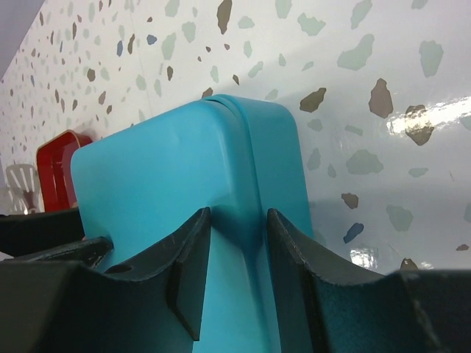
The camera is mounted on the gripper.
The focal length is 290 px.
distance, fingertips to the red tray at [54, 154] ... 0.411 metres
